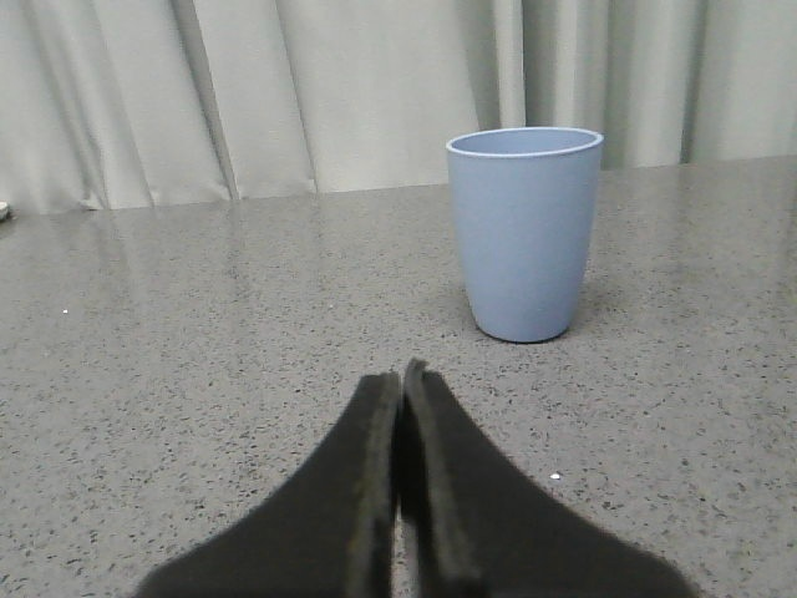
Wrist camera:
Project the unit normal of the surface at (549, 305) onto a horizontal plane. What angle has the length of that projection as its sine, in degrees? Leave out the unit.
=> 80
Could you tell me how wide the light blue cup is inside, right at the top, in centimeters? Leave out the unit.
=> 7.5
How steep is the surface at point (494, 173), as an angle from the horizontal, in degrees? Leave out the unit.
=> 87
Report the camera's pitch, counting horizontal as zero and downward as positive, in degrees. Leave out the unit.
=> 24
